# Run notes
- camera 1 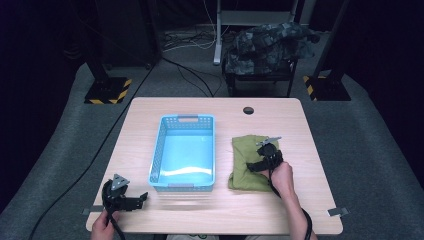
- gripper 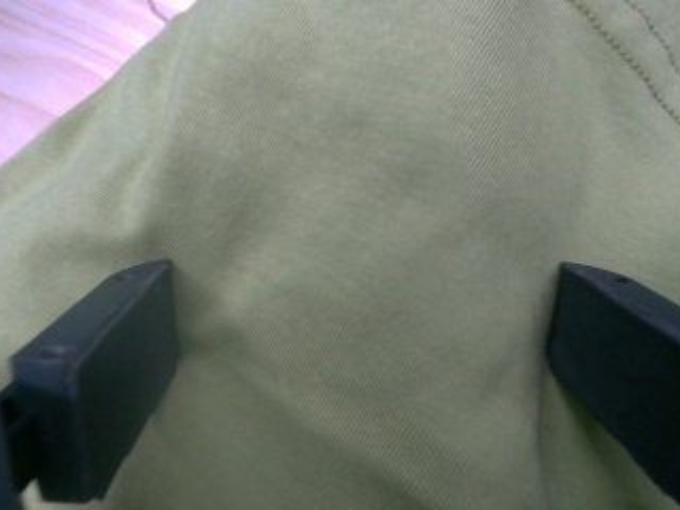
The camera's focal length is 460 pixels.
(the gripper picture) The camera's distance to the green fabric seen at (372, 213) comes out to 80mm.
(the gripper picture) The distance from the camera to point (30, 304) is 80mm.
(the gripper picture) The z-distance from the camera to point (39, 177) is 91mm.
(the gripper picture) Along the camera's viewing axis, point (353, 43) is 84mm out.
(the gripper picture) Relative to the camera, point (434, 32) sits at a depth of 85mm.
